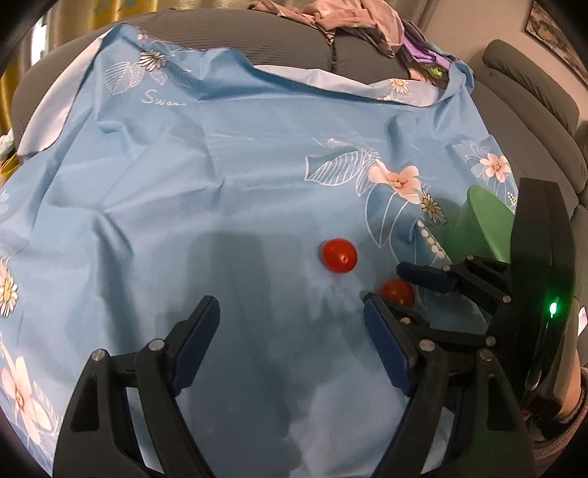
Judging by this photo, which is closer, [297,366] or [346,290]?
[297,366]

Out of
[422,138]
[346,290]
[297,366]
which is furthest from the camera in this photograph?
[422,138]

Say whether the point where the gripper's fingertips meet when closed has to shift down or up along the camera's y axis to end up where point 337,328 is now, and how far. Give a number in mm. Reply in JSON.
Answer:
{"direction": "down", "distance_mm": 31}

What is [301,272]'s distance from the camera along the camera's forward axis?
0.584 ft

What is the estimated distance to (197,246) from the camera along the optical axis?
0.550ft

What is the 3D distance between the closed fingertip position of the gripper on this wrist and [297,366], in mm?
51

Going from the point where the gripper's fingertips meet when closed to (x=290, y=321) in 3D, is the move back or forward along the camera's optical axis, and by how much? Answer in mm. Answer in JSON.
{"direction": "forward", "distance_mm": 23}

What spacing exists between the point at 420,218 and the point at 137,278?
0.261 metres

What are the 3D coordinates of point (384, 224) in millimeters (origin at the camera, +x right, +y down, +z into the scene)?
(92, -16, 218)

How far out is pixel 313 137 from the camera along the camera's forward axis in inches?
11.78

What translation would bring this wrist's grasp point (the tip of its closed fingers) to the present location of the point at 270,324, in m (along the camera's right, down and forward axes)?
(-0.017, 0.024, 0.019)

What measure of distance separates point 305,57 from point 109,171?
0.437m

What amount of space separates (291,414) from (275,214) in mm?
161

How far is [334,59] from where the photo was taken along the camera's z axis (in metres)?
0.401

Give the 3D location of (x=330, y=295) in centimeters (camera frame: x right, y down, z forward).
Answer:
(2.8, 4.3, 17.2)

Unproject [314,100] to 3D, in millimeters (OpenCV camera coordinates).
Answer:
(41, -290, 401)

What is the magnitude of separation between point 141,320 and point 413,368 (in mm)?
162

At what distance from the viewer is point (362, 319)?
16.6 cm

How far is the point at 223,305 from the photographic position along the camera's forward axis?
14.9cm

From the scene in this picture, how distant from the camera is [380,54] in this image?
1.364ft

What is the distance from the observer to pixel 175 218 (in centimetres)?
16.5

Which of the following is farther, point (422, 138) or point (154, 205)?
point (422, 138)

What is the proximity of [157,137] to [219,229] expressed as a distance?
13.2 centimetres

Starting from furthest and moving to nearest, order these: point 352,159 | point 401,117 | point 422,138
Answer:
point 422,138 > point 401,117 > point 352,159

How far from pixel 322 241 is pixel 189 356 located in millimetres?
149

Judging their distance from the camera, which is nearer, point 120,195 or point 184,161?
point 120,195

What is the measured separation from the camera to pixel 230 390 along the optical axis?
4.56 inches
